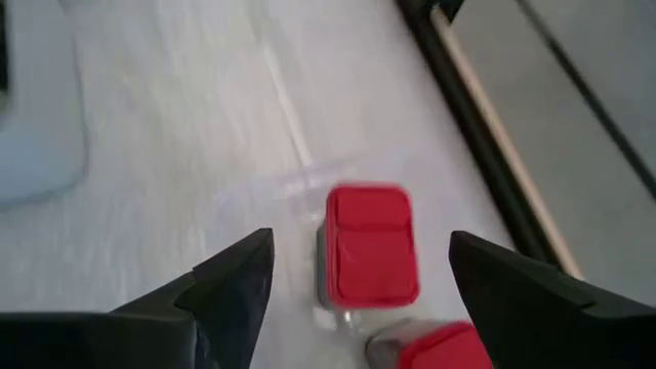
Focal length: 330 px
Along the camera's viewing axis, pixel (169,198) is 10 inches out.
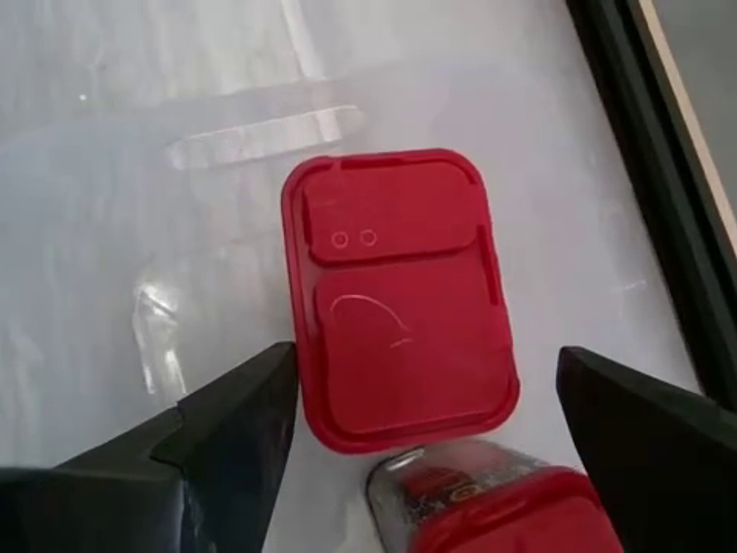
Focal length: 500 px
Along the camera's viewing axis, pixel (492,182) is 8 inches out.
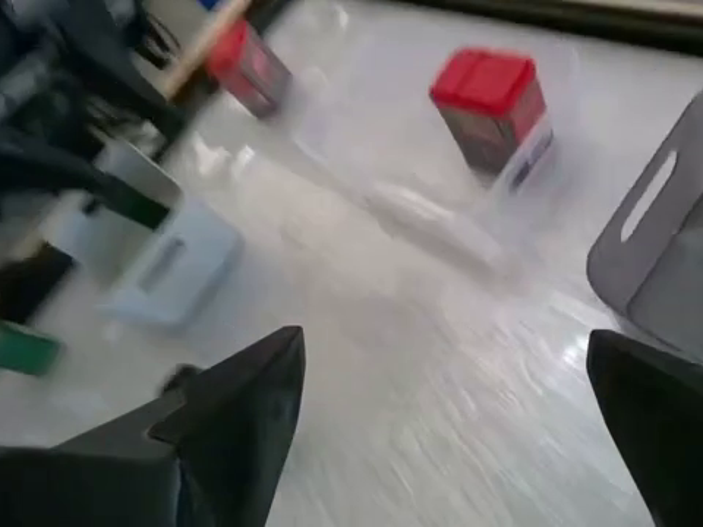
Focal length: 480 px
Along the camera's viewing axis, pixel (615,338) is 4 inches out.
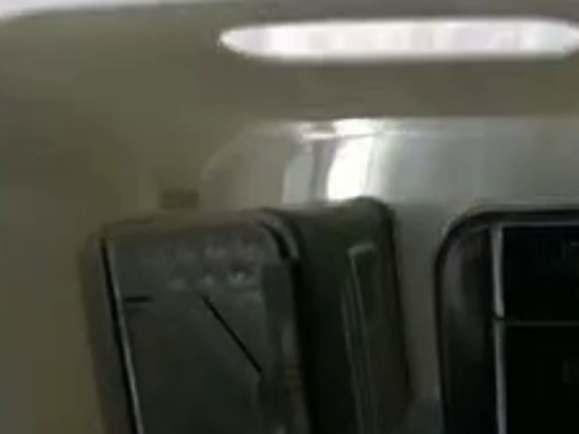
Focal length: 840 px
Along the camera's viewing axis, pixel (241,388) is 5 inches out.
